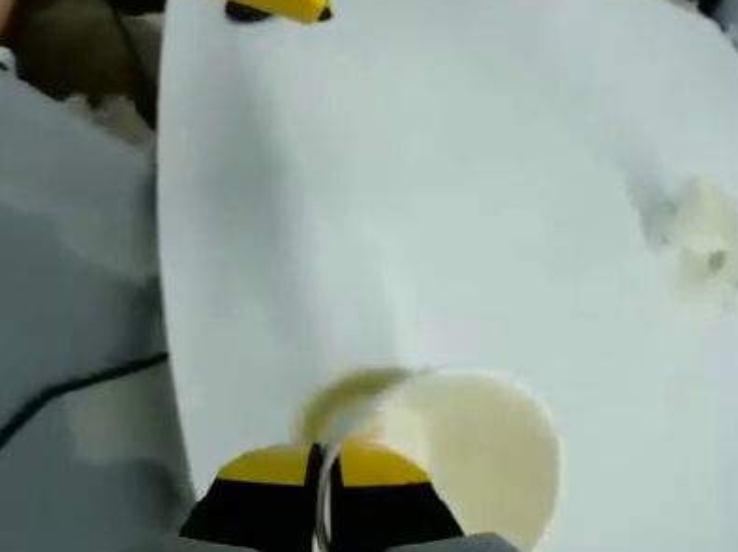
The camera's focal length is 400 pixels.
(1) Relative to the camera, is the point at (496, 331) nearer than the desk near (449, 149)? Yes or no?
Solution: yes
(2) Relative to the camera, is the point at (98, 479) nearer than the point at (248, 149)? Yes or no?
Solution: yes
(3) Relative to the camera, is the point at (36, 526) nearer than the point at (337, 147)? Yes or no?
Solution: yes
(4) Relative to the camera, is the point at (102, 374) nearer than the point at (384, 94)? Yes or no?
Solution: yes
